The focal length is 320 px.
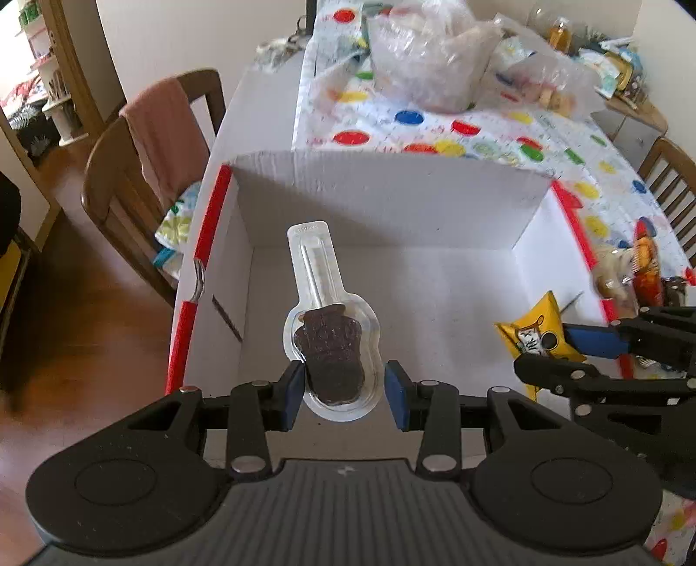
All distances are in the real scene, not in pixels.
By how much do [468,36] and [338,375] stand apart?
19.83 inches

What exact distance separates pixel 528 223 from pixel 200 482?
326 mm

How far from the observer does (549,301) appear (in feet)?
0.56

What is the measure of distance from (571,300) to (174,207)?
2.220ft

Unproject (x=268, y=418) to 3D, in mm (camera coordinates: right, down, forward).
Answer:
(-24, 40, 94)

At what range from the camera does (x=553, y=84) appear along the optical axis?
46.4cm

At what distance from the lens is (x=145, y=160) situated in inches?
19.97

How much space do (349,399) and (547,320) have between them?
0.403 feet

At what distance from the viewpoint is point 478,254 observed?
1.026 ft

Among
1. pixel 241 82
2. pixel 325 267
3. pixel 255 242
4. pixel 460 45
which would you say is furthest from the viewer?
pixel 241 82

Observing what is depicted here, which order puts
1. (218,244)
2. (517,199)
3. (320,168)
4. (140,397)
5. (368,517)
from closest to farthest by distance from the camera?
(368,517), (218,244), (320,168), (517,199), (140,397)

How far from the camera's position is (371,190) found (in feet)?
0.84

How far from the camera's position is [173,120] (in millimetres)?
521

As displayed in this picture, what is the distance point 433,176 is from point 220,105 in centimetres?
62.4

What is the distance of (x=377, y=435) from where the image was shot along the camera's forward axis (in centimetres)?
22.8

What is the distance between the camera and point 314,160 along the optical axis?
0.23 m

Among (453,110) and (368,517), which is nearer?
(368,517)

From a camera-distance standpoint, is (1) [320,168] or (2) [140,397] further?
(2) [140,397]

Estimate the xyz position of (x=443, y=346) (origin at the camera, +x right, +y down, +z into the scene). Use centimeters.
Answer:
(8.3, 4.7, 26.4)

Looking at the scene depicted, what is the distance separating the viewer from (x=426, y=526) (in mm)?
44

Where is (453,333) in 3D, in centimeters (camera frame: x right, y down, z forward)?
(9.4, 3.7, 27.0)

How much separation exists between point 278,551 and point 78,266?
1714 millimetres

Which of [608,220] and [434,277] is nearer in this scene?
[434,277]
